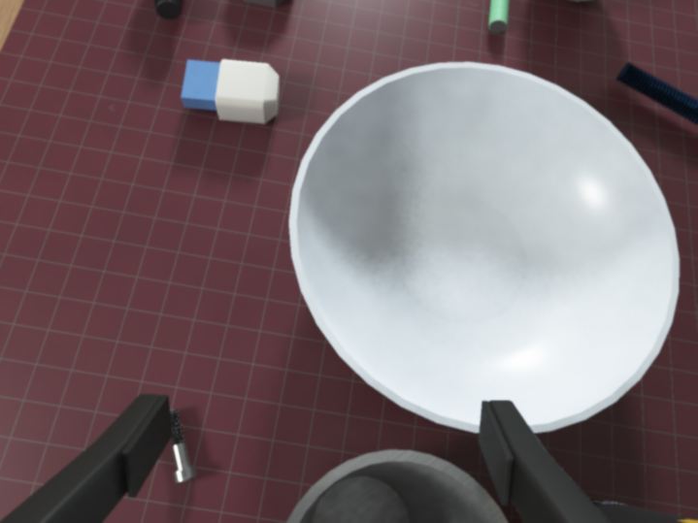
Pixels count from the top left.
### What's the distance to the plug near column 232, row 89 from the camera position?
10.2 in

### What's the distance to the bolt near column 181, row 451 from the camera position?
8.5 in

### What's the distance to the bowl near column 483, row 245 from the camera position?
10.3 in

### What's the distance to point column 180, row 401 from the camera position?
9.0 in

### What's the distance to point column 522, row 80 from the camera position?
9.8 in

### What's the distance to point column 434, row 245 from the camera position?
10.2 in

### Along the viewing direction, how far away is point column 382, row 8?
12.2 in

